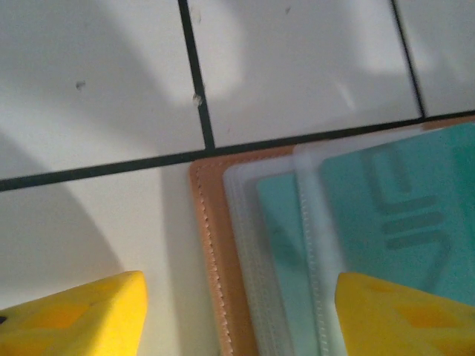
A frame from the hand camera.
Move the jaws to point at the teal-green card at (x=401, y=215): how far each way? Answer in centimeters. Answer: right by 5.8 cm, up by 1.4 cm
